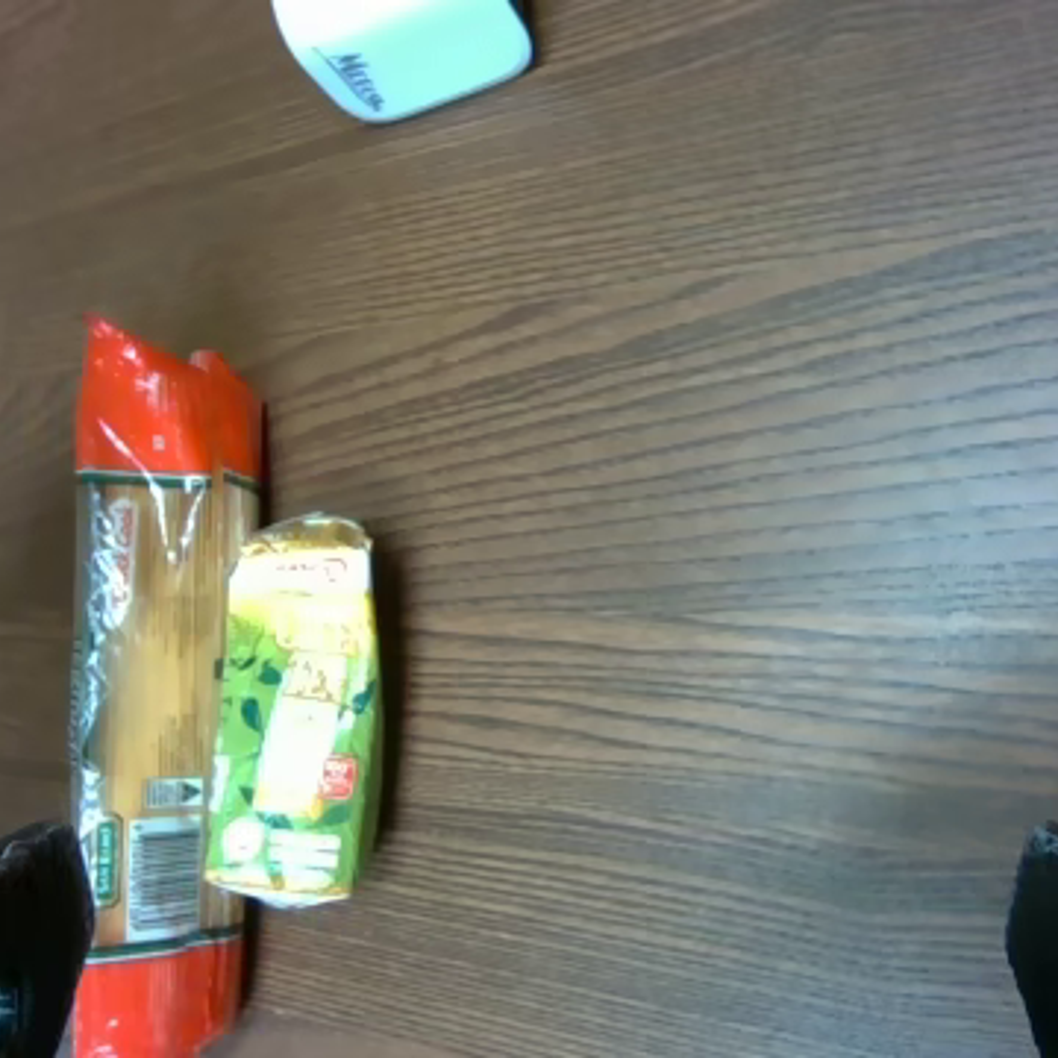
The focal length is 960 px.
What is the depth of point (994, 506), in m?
0.29
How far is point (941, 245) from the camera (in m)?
0.31
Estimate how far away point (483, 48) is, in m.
0.37
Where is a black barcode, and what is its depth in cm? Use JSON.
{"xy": [163, 839], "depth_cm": 35.6}
